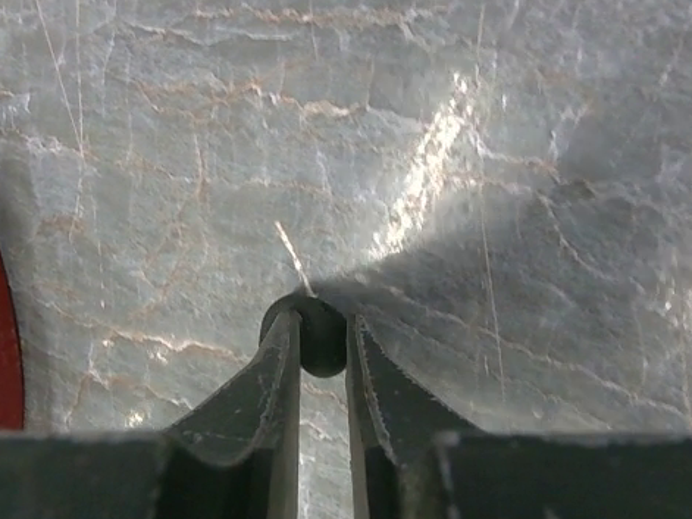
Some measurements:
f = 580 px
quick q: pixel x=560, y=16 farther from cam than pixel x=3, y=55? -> no
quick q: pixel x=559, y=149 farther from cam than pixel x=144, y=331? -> no
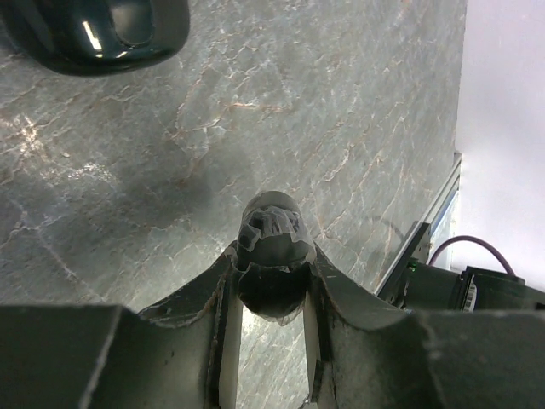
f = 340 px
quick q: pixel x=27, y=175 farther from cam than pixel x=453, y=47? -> no
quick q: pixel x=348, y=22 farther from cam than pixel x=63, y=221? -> yes
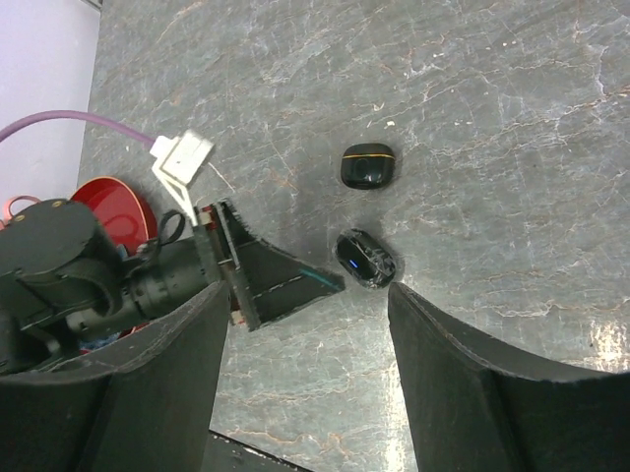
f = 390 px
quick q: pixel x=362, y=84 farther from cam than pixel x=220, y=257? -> yes
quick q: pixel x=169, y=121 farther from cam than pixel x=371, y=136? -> yes
